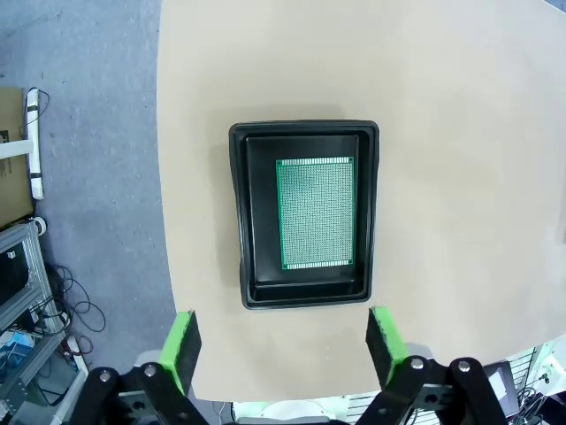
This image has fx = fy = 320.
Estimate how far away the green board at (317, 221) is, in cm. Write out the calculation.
Real size ≈ 11.8 cm
Edges: (314, 157), (320, 266)
Size in the image = √((320 − 314)² + (266 − 157)²) = 109 px
Distance = focal length × real size / size in the image = 320 × 11.8 / 109 = 34.6 cm
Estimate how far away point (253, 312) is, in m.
0.36
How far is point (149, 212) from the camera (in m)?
1.20
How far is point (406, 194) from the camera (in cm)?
33.4
